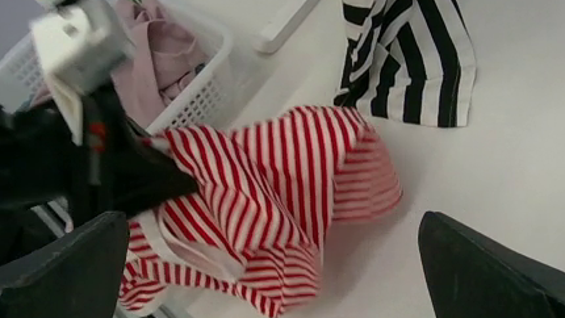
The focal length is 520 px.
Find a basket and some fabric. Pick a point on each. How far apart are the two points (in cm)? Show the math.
Basket: at (12, 83), depth ≈ 75.6 cm
Fabric: at (280, 178), depth ≈ 40.4 cm
Gap across the image ≈ 41.4 cm
Depth gap = 75.6 - 40.4 = 35.2 cm
Total distance = sqrt(gap across the image^2 + depth gap^2) = sqrt(41.4^2 + 35.2^2) = 54.3 cm
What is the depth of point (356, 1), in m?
0.48
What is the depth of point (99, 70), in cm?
28.9
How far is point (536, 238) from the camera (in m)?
0.47
